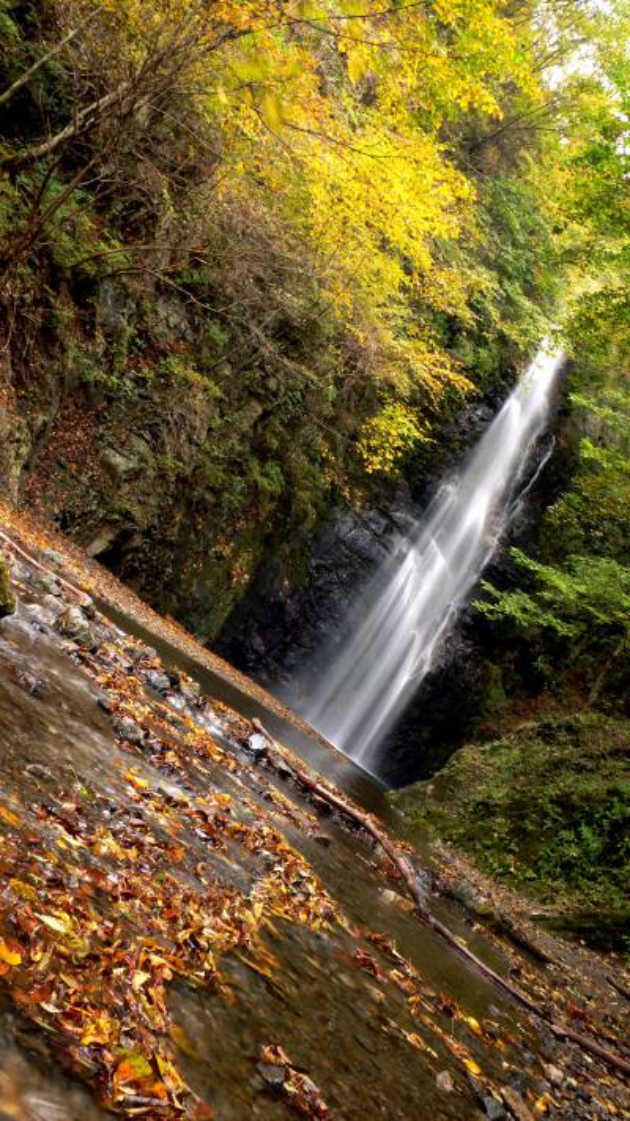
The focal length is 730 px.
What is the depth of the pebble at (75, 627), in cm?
554.3
